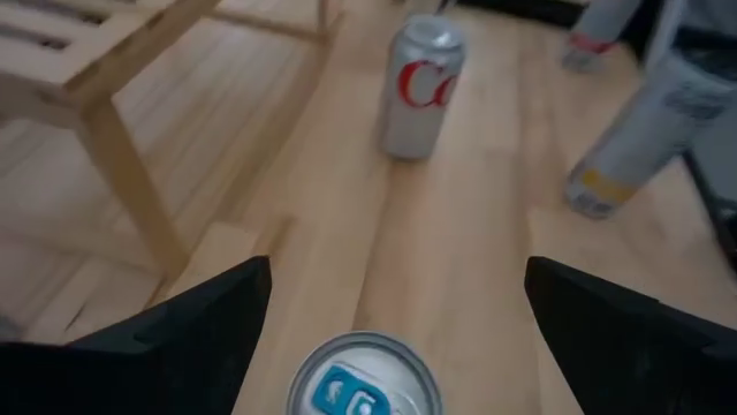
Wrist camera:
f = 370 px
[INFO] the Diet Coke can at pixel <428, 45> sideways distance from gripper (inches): 1.4 right
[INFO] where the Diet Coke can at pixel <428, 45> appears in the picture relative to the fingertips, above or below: above
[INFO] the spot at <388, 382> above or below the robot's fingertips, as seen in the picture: below
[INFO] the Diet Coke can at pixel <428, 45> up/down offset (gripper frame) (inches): 3.1 up
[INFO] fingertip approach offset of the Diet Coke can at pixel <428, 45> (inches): 8.8
